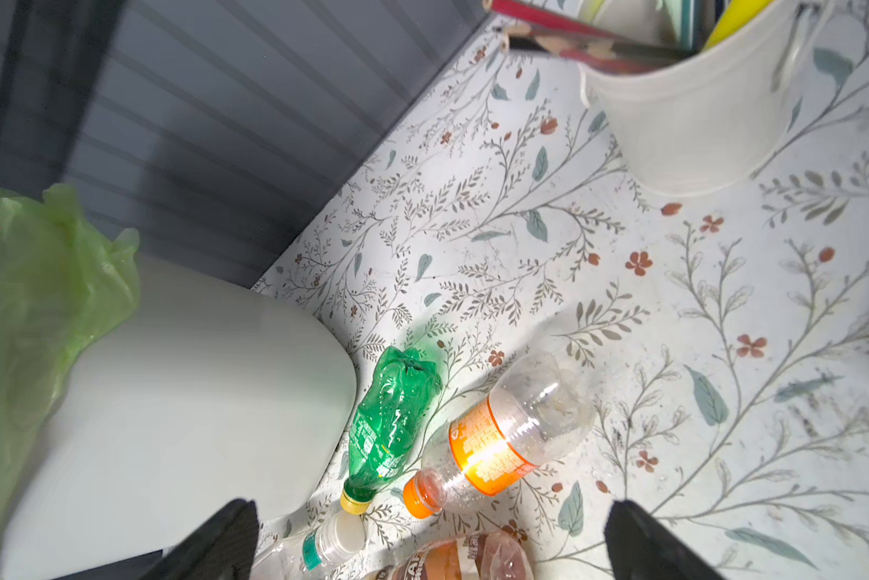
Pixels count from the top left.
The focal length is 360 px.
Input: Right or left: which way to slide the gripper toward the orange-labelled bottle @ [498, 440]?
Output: My answer: right.
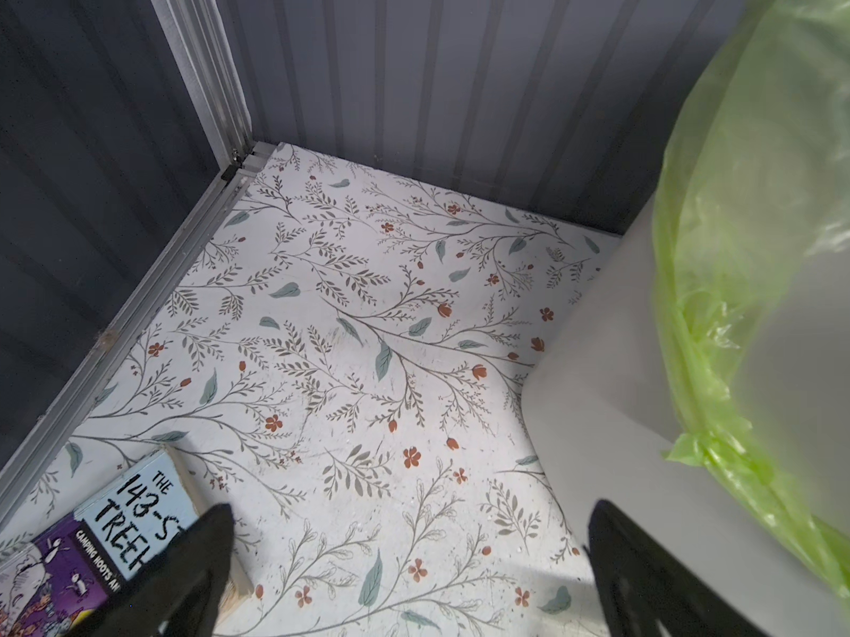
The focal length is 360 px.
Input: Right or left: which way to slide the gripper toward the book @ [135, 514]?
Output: My answer: left.
